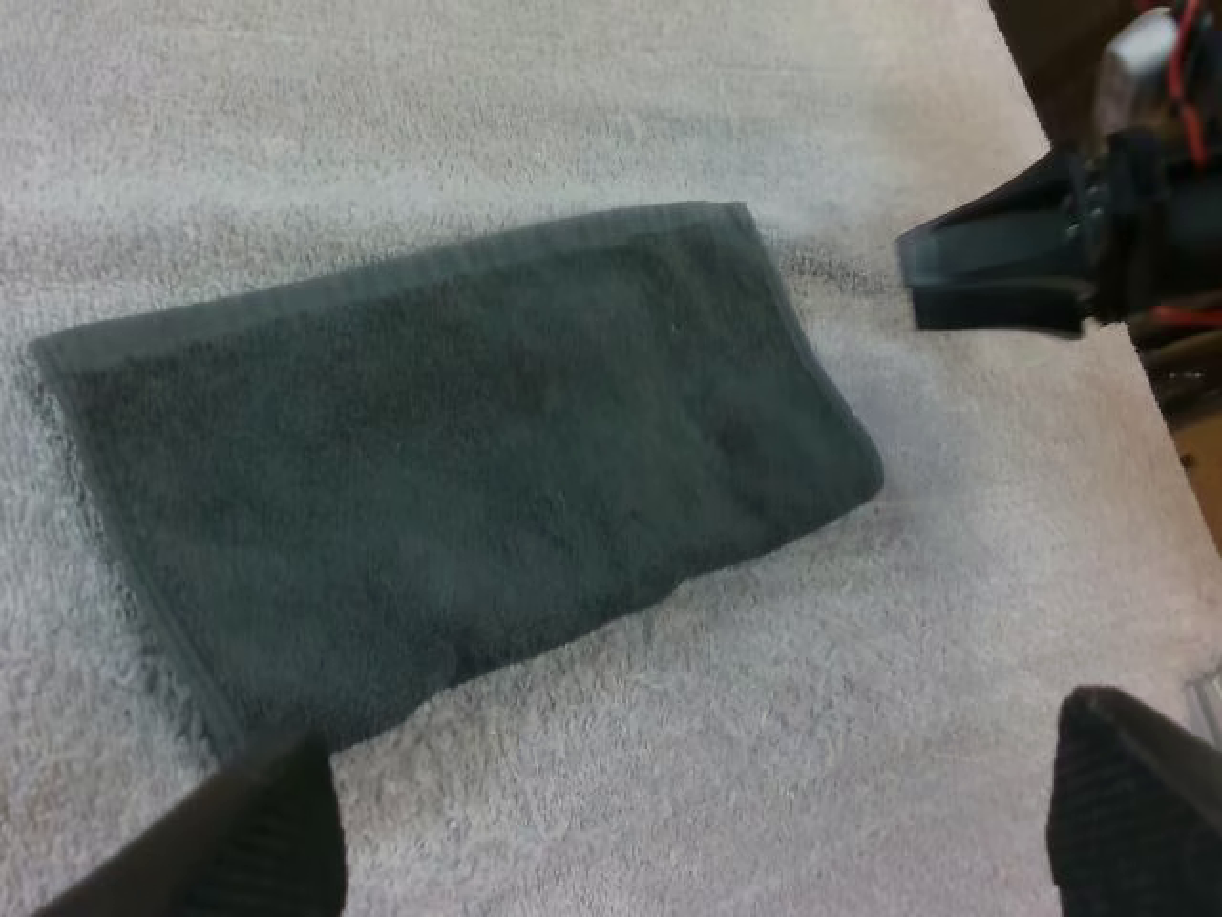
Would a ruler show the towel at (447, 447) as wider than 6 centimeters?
yes

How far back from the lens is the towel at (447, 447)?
39.4 centimeters

